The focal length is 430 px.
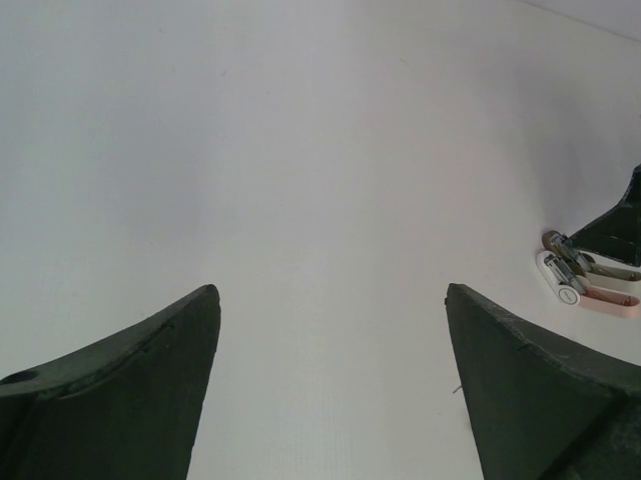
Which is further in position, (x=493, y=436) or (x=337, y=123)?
(x=337, y=123)

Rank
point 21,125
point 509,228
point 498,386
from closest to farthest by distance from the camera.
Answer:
point 498,386
point 21,125
point 509,228

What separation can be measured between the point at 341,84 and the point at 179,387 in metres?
0.428

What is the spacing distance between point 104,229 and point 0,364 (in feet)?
0.382

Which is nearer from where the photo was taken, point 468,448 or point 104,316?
point 104,316

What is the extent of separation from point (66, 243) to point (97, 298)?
50mm

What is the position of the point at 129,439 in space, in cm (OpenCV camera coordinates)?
(-3.7, 3.9, 8.5)

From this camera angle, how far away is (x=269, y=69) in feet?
1.492

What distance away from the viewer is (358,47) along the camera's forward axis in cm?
50.5

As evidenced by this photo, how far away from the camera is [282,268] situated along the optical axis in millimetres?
389

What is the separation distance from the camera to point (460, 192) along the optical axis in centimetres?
48.3

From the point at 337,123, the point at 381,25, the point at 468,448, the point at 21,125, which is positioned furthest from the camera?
the point at 381,25

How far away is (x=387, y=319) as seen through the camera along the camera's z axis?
404 millimetres

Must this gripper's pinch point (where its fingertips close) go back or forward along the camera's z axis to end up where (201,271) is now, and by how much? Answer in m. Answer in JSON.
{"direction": "forward", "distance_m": 0.217}

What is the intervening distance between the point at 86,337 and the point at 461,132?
1.445ft

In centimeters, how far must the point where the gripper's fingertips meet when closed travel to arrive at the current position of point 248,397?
23.2

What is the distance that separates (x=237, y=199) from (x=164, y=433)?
30.8 centimetres

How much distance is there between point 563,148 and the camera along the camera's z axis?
0.566 m

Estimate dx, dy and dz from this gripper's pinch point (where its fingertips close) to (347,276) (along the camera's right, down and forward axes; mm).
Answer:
(21, 16, 257)

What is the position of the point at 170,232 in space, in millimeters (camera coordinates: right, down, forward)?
(-125, -6, 368)

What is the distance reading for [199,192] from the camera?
1.272 feet

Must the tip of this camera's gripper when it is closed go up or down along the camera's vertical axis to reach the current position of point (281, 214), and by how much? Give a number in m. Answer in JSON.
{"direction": "up", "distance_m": 0.042}

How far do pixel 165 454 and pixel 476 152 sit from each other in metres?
0.491

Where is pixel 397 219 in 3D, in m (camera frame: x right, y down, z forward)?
(0.080, -0.021, 0.444)

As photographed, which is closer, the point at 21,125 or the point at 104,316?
the point at 104,316

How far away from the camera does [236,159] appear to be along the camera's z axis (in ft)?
1.342

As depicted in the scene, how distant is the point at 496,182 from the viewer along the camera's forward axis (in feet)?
1.657
